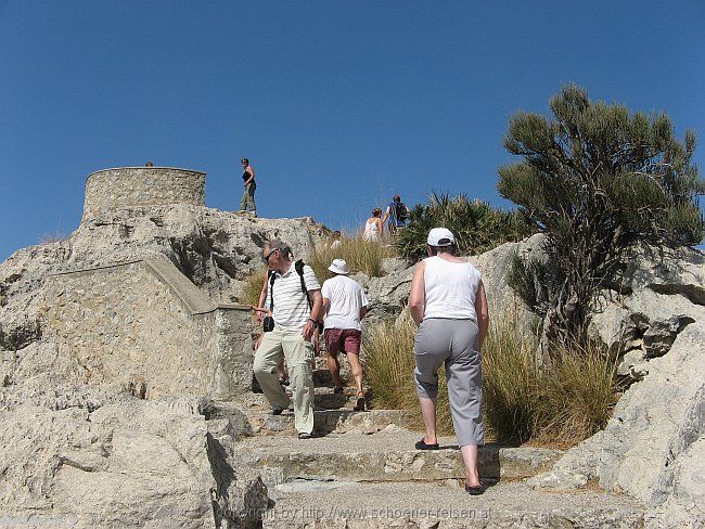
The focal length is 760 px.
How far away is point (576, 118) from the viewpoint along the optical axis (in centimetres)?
761

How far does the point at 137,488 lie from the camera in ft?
11.6

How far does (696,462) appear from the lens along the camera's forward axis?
13.5 feet

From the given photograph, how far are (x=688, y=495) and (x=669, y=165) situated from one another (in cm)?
412

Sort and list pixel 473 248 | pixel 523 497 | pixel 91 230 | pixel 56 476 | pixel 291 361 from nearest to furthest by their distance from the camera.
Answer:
pixel 56 476
pixel 523 497
pixel 291 361
pixel 473 248
pixel 91 230

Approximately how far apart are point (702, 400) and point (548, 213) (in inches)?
140

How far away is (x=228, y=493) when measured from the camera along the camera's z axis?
12.7 feet

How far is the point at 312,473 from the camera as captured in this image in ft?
18.3

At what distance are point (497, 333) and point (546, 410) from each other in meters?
0.98

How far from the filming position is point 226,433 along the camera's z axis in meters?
5.67

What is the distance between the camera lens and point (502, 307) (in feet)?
26.6

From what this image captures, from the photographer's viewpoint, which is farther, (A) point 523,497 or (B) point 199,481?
(A) point 523,497

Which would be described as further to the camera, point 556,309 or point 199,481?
point 556,309

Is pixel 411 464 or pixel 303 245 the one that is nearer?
pixel 411 464

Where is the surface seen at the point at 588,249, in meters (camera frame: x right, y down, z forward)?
(2.36, -0.15, 7.54)

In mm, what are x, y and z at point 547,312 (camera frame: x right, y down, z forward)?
(1962, 486, 7609)

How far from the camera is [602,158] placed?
7516 mm

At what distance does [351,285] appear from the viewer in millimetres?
8203

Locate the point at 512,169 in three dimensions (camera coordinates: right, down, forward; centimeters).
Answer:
(167, -99, 788)

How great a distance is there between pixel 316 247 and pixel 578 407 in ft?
36.2

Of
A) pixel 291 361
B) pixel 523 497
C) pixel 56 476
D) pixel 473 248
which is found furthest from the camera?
pixel 473 248

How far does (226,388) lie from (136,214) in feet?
27.0

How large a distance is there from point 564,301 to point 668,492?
3.53m
